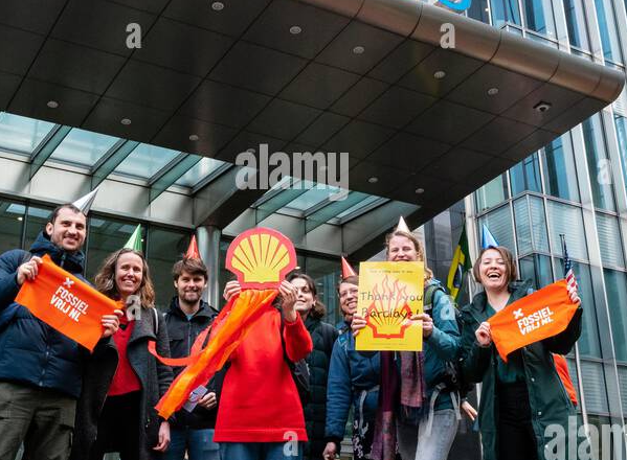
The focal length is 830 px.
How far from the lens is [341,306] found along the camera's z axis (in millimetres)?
5630

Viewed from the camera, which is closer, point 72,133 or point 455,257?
point 72,133

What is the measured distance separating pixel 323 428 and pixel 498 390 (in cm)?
152

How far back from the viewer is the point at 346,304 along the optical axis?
18.2 ft

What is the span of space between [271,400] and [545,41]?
60.5 ft

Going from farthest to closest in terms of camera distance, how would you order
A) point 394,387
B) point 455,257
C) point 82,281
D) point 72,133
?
point 455,257
point 72,133
point 394,387
point 82,281

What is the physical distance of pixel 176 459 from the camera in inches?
223

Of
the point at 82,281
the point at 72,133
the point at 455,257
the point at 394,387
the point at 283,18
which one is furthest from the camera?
the point at 455,257

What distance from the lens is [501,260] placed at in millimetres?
5431

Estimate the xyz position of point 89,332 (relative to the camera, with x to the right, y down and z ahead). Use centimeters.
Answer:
(-122, 56, 448)

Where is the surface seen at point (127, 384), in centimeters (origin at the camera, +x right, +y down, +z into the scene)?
(-114, 94, 504)

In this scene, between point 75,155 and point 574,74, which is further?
point 75,155

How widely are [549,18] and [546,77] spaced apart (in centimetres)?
944

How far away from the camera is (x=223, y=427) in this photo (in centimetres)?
478

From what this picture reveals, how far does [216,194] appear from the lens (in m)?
16.8

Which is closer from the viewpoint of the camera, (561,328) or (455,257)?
(561,328)

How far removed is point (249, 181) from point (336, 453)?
10.2 m

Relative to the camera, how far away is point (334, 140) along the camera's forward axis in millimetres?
14663

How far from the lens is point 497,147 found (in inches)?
599

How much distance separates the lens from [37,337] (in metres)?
4.41

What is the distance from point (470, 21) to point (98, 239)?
8.76m

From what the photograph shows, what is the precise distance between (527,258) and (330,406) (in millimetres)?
14333

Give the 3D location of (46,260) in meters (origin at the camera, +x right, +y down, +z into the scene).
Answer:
(-1.43, 0.17, 4.41)
